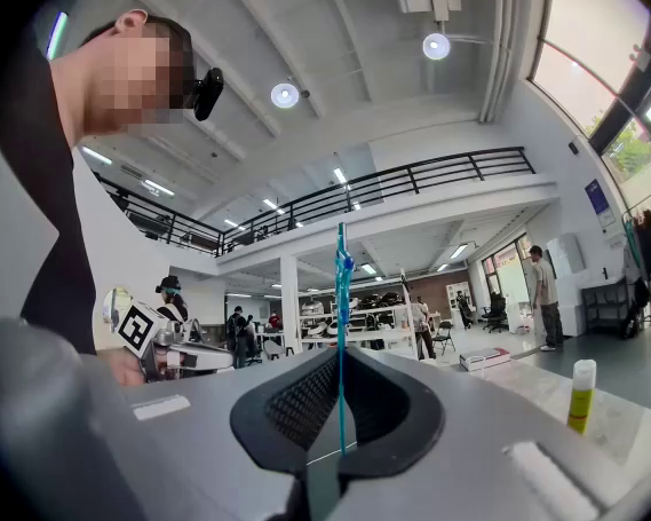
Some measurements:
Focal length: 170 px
The distance between the lens and the spot at (x=376, y=190) is 3.06 m.
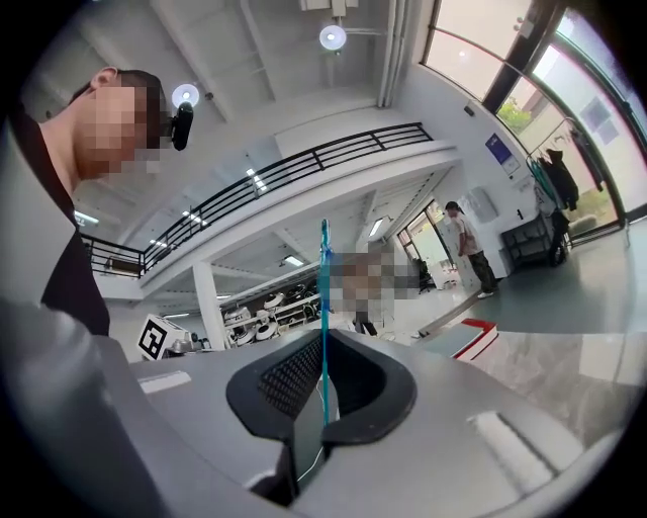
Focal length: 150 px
The distance between the lens and the spot at (x=258, y=164) is 4.17 m.
